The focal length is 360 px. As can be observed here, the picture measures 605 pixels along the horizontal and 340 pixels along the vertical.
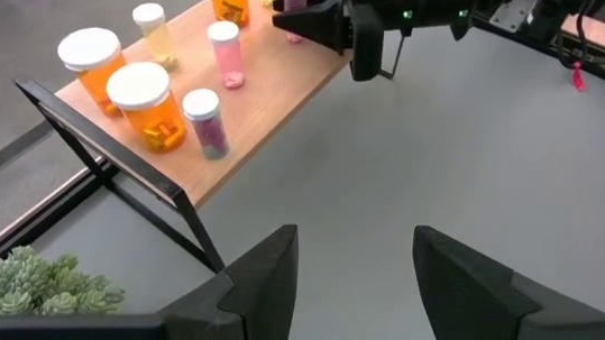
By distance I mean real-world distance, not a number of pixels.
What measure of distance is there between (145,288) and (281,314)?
37.7cm

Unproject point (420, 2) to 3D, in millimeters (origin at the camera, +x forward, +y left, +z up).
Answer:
(353, -116, 165)

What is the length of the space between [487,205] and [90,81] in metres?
0.460

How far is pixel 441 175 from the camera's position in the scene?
485mm

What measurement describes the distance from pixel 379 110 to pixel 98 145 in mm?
384

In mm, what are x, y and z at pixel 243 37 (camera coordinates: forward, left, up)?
(414, 66, 148)

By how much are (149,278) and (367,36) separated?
0.341m

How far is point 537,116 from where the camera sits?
0.542 m

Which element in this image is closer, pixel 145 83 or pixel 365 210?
pixel 145 83

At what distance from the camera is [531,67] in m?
0.599

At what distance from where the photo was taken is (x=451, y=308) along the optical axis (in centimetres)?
7.8

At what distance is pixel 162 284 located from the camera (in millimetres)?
408

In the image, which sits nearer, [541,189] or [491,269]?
[491,269]

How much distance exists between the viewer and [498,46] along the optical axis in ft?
2.063

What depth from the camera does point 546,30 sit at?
1.970 ft

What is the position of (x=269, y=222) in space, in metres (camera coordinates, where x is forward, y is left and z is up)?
(0.449, 0.039, -0.065)

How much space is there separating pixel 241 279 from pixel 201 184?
250mm

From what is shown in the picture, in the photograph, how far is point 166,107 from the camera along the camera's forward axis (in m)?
0.292

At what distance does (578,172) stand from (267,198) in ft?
1.431

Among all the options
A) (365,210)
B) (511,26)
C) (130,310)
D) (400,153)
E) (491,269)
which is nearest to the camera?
(491,269)

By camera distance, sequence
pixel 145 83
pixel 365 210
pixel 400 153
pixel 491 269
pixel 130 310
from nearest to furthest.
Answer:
pixel 491 269
pixel 145 83
pixel 130 310
pixel 365 210
pixel 400 153

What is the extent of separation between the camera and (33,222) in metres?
0.432
